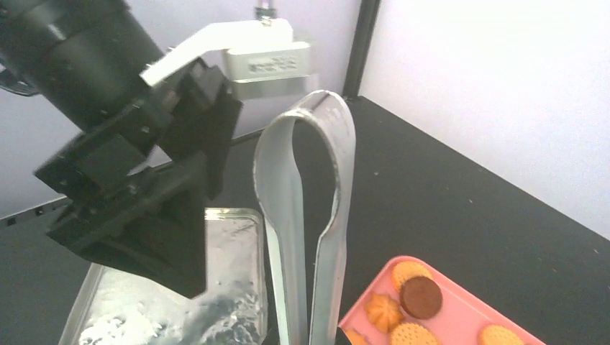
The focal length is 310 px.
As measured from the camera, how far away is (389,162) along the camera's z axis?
551mm

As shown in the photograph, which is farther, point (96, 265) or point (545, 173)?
point (545, 173)

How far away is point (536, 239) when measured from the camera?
44.6cm

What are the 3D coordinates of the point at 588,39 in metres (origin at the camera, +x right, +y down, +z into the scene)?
(0.393, -0.183, 0.422)

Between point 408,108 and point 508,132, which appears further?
point 408,108

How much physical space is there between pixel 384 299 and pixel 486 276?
152mm

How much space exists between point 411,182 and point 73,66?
1.576 feet

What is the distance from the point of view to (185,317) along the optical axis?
31.1 cm

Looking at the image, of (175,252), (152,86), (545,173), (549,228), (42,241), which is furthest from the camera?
(545,173)

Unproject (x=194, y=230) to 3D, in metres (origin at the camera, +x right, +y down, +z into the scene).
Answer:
(-0.050, 0.027, 0.147)

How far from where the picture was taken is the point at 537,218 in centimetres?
48.2

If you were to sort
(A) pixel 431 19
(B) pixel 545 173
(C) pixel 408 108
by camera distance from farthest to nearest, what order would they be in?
(C) pixel 408 108
(A) pixel 431 19
(B) pixel 545 173

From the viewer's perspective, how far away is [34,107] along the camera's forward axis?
0.387 meters

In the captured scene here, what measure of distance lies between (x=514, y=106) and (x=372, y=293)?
411mm

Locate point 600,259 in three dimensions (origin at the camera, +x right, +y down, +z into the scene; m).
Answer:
(0.418, 0.120, 0.432)

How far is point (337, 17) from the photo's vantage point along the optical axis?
62.3 centimetres

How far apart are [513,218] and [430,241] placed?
16.2 centimetres

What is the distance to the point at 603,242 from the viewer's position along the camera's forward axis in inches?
17.99

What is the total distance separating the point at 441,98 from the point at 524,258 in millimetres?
330

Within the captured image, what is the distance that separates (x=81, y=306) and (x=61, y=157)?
10.41 inches

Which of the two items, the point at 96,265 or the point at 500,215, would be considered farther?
the point at 500,215

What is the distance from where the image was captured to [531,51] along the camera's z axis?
0.474m

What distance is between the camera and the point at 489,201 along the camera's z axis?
19.63 inches
